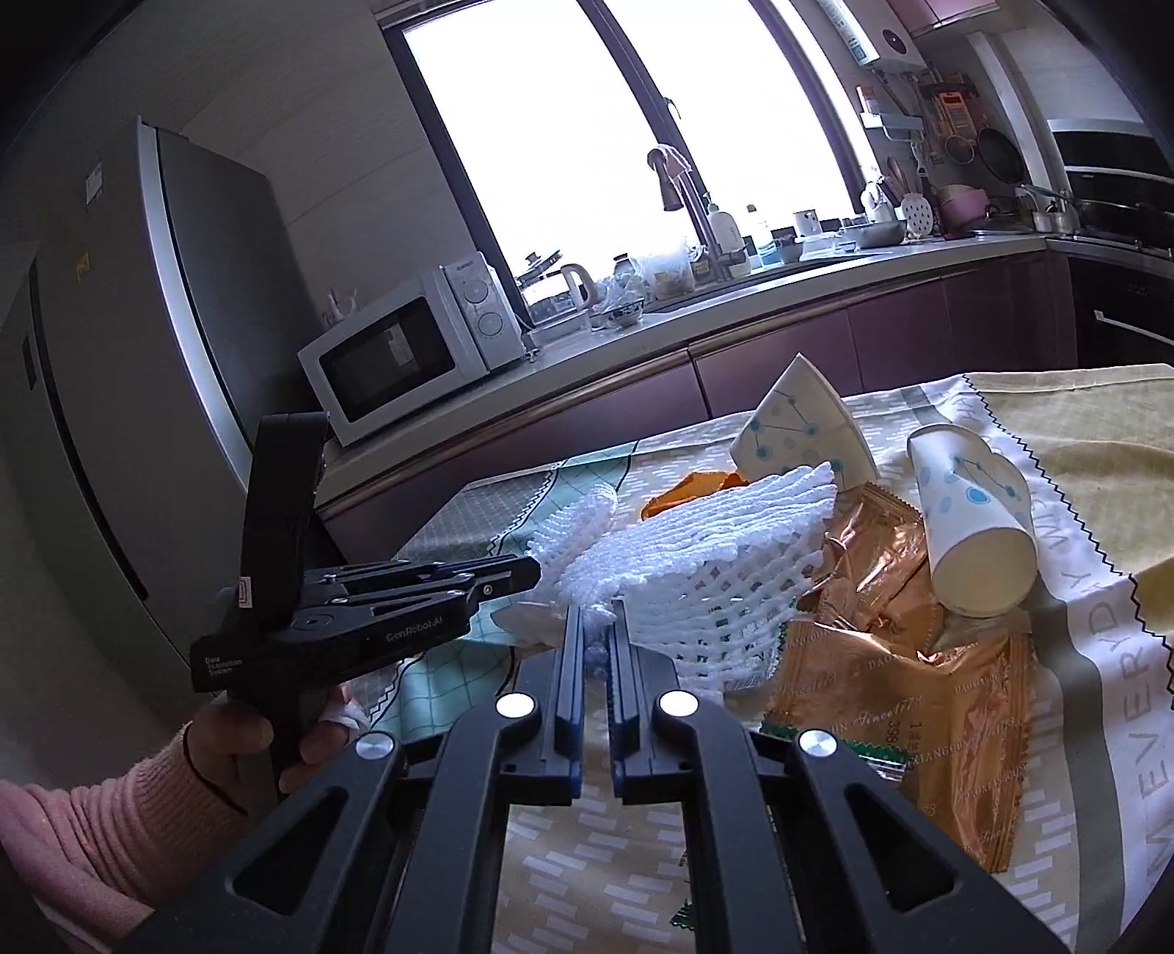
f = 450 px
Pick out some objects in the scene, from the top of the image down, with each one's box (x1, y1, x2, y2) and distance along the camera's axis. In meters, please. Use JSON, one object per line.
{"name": "metal bowl", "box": [840, 221, 907, 250], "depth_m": 0.968}
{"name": "white microwave", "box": [299, 252, 525, 445], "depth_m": 0.799}
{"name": "paper cup", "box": [731, 354, 877, 489], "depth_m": 0.247}
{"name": "brown plastic wrapper", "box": [641, 471, 748, 520], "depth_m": 0.320}
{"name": "brown plastic wrapper", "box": [824, 484, 927, 630], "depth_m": 0.189}

